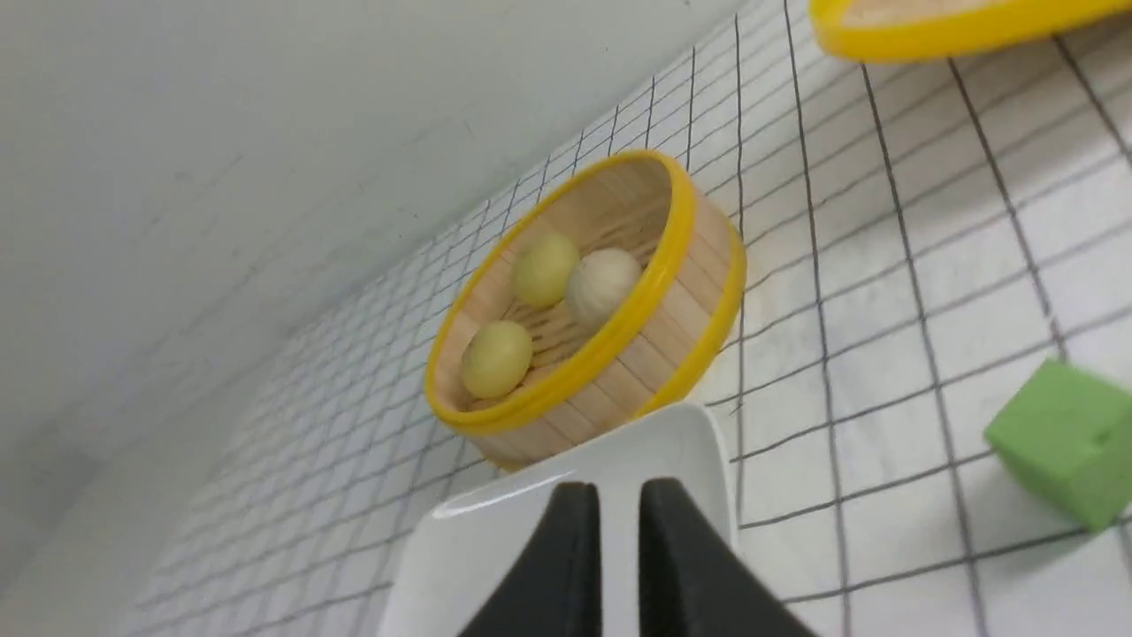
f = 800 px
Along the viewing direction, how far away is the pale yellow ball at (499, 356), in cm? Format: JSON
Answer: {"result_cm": 51.8}
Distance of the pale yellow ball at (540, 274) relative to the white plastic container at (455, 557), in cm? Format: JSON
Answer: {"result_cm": 19.7}
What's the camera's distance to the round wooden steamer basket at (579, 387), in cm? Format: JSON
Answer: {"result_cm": 42.1}
